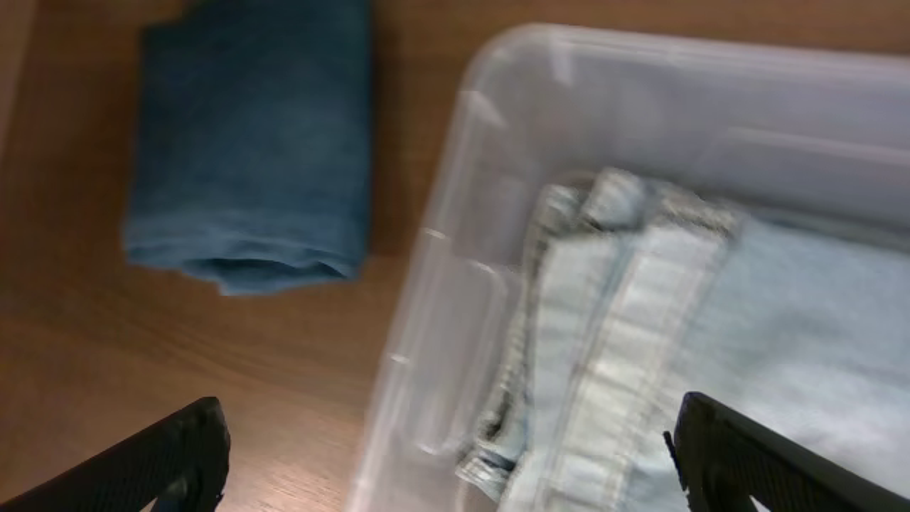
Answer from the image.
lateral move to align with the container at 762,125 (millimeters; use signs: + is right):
116
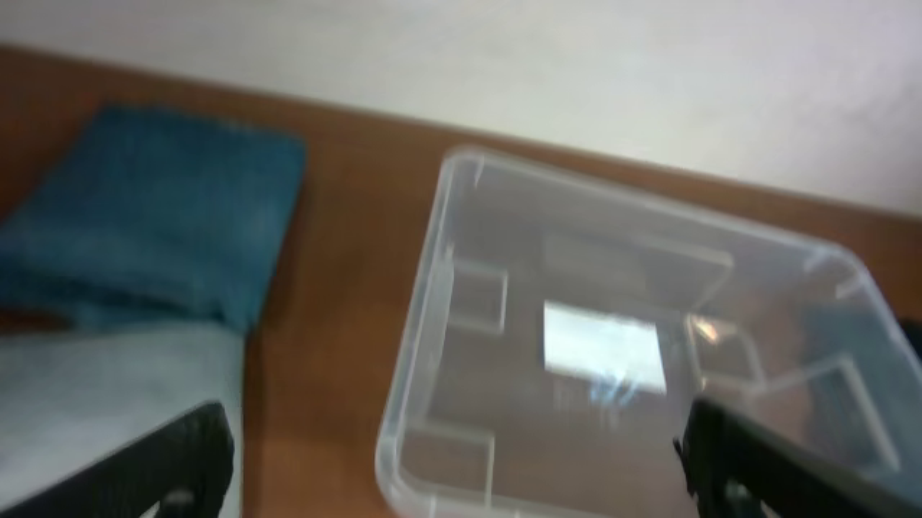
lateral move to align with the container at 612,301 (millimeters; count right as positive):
159
